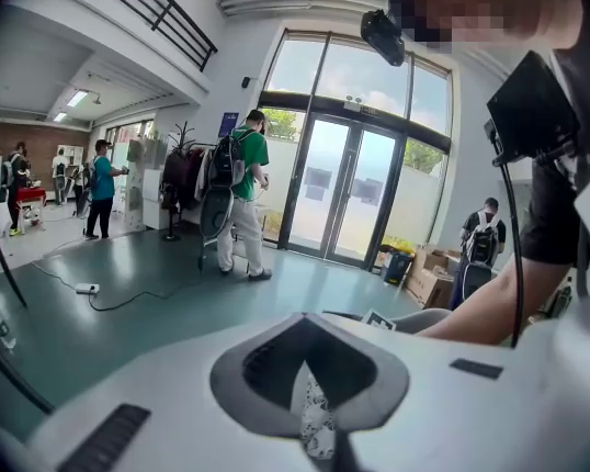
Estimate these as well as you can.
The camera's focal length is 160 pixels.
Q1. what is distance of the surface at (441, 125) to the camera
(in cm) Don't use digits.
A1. two hundred centimetres

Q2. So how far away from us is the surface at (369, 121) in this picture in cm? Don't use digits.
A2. two hundred twenty centimetres

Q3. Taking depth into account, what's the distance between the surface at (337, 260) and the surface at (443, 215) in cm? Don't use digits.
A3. one hundred ninety-eight centimetres

